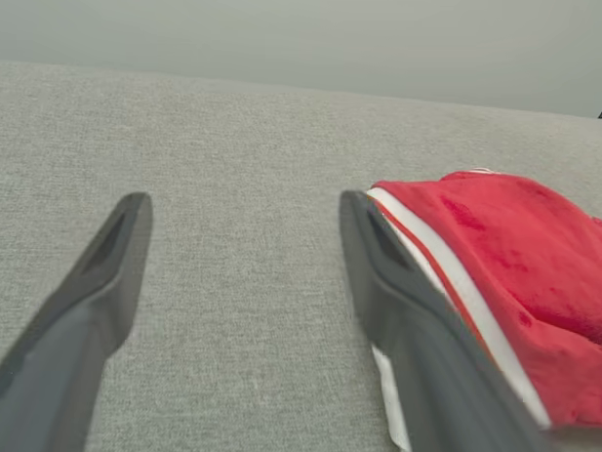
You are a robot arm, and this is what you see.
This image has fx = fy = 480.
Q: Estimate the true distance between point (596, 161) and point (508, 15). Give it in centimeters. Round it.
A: 33 cm
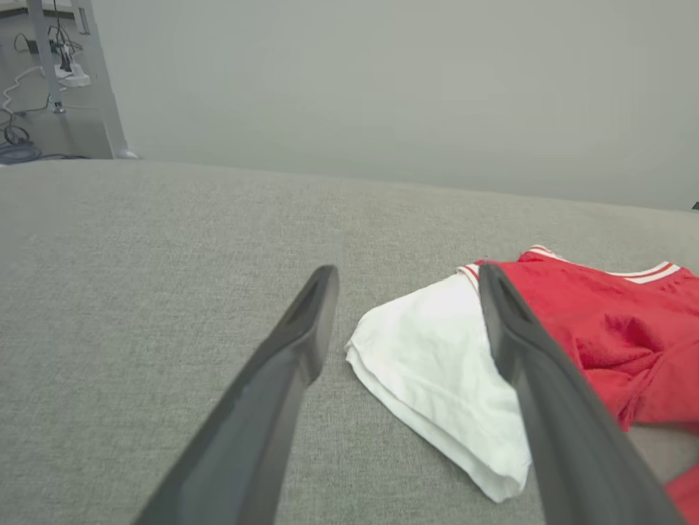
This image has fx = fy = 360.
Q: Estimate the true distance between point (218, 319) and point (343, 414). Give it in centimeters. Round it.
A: 10 cm
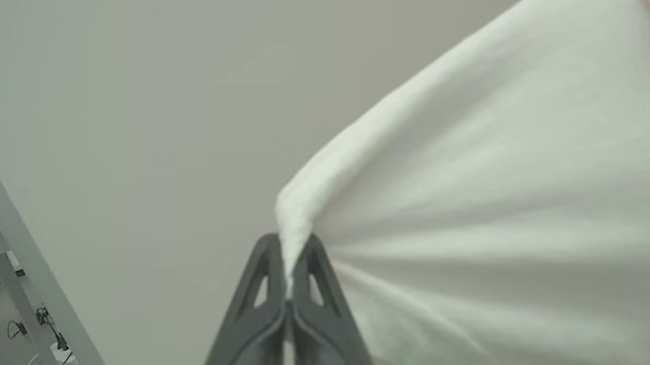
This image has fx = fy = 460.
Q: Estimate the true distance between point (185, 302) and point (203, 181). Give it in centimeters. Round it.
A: 14 cm
